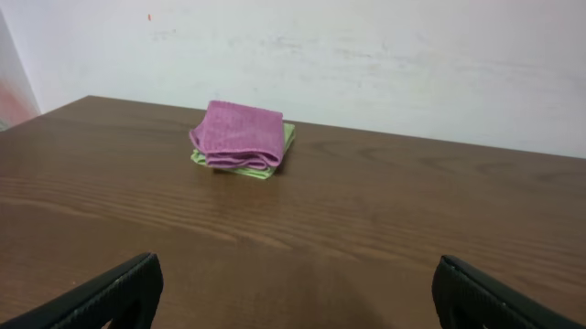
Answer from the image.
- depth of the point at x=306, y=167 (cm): 47
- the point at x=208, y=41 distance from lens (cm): 61
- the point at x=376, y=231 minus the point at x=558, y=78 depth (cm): -18
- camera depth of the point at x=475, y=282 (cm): 7
